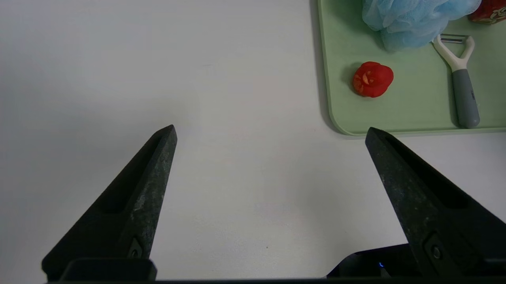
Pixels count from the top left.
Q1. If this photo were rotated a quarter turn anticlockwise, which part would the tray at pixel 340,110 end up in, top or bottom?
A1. top

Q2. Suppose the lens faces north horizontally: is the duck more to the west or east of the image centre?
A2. east

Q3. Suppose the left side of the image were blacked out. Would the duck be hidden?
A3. no

